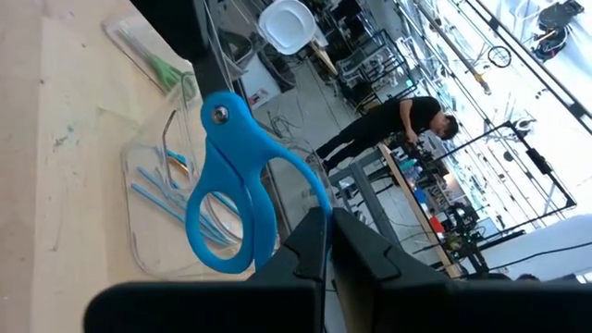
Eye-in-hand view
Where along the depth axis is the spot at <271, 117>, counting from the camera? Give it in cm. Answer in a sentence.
In camera coordinates, the spot at <271, 117> has a depth of 308.7 centimeters.
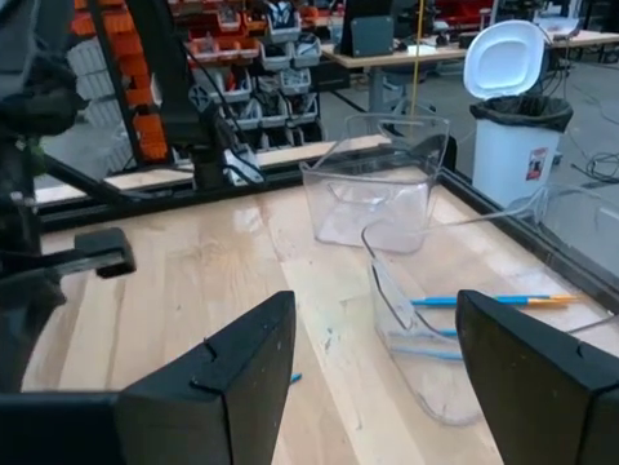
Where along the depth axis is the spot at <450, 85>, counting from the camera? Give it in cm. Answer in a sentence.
In camera coordinates, the spot at <450, 85> has a depth of 440.1 centimeters.
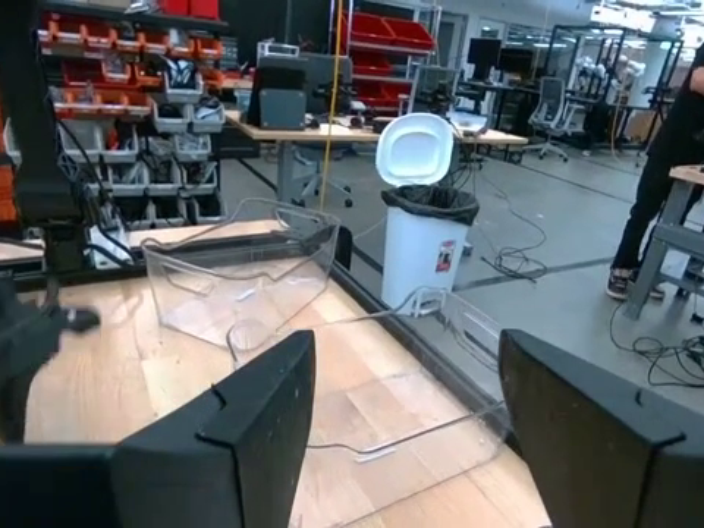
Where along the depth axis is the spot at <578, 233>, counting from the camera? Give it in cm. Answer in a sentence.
In camera coordinates, the spot at <578, 233> has a depth of 379.1 centimeters.
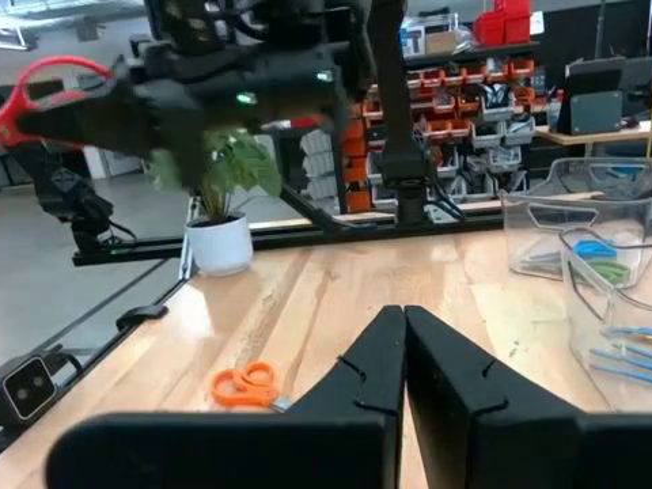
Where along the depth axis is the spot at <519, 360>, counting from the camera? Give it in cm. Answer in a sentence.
In camera coordinates, the spot at <519, 360> has a depth of 38.6 centimeters.
